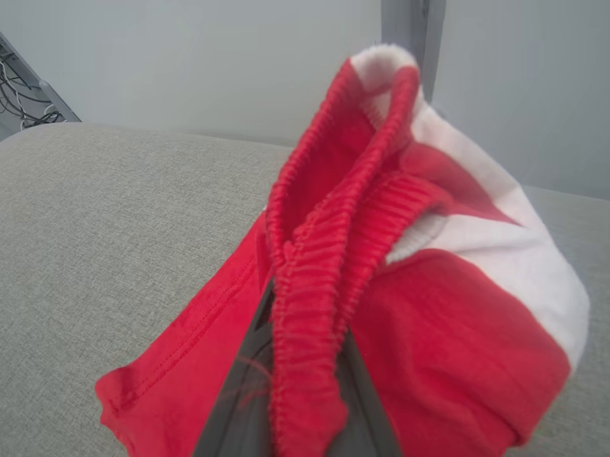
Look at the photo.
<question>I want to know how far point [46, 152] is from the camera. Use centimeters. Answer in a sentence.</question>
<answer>As far as I can tell, point [46, 152] is 36.4 cm from the camera.</answer>
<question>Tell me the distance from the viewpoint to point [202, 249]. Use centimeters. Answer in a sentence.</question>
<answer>From the lens, point [202, 249] is about 21.2 cm away.</answer>
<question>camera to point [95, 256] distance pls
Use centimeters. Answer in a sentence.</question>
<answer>The depth of point [95, 256] is 22.9 cm.</answer>
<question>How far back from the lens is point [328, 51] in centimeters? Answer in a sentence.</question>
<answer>The photo places point [328, 51] at a depth of 44.7 cm.</answer>
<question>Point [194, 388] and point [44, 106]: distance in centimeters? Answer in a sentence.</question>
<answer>Measured point to point, point [194, 388] and point [44, 106] are 150.4 cm apart.</answer>
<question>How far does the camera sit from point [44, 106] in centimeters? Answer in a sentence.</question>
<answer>Seen from the camera, point [44, 106] lies at a depth of 117.6 cm.</answer>
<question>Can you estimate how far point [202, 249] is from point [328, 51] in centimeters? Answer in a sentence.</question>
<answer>The actual distance between point [328, 51] and point [202, 249] is close to 36.3 cm.</answer>
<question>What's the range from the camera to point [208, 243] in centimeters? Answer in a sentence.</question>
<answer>Measured from the camera, point [208, 243] is 21.5 cm away.</answer>
